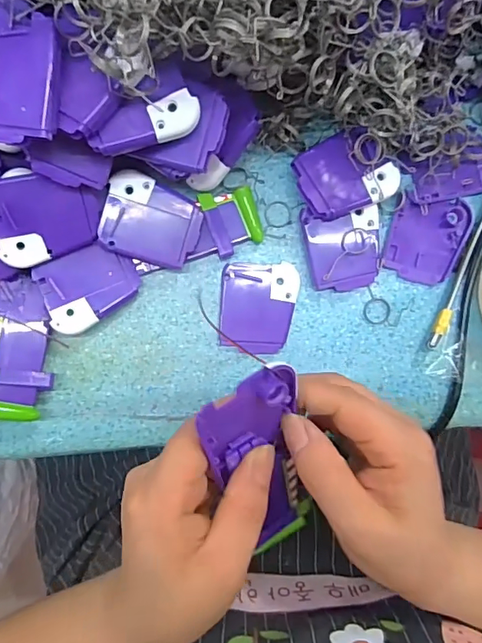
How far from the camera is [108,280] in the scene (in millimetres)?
312

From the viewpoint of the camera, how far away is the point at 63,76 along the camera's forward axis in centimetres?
24.1

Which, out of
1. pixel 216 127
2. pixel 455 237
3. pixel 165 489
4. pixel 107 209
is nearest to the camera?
pixel 165 489

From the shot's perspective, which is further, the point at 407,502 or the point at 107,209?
the point at 107,209

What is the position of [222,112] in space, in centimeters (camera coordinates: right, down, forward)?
(-1.0, -11.7, 26.5)

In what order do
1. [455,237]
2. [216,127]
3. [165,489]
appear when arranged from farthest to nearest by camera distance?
1. [455,237]
2. [216,127]
3. [165,489]

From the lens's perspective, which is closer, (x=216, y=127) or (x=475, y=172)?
(x=216, y=127)

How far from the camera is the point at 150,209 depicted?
1.000 ft

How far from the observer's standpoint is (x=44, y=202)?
28.5 centimetres

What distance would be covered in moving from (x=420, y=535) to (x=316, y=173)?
21.6 cm

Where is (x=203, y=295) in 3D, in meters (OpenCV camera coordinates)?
(-0.026, -0.018, 0.327)

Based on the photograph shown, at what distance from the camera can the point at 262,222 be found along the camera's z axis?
0.33 m

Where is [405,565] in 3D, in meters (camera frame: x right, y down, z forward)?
(0.078, 0.115, 0.225)

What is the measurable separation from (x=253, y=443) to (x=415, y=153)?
215 millimetres

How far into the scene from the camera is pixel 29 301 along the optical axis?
1.016 feet

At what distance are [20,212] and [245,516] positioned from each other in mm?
214

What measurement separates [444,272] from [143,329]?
21.1cm

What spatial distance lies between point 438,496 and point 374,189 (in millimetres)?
188

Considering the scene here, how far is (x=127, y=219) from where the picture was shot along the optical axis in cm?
30.4

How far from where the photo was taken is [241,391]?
0.22 m

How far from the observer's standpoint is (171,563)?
0.20 m

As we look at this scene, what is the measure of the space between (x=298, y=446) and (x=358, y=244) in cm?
15.2

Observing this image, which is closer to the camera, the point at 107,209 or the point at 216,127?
the point at 216,127
